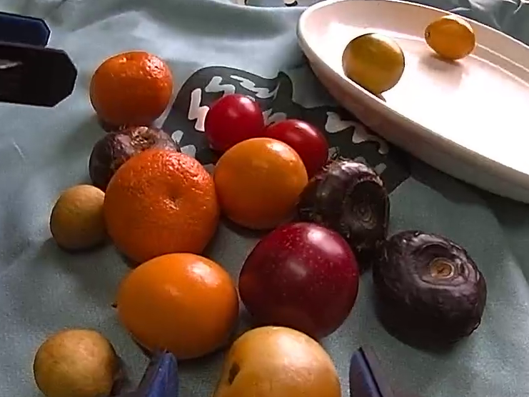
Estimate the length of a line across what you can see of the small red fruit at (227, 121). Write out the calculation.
Real size ≈ 3.0 cm
Edge pixels: (204, 131), (260, 108)
Size in the image = √((260 − 204)² + (131 − 108)²) = 61 px
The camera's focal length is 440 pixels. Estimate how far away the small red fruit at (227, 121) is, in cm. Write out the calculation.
Distance from the camera = focal length × real size / size in the image = 440 × 3.0 / 61 = 21.6 cm
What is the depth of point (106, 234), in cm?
16.8
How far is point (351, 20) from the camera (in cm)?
31.1
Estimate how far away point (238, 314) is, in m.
0.144
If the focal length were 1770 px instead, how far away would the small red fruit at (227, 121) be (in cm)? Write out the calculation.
Distance from the camera = focal length × real size / size in the image = 1770 × 3.0 / 61 = 87.0 cm
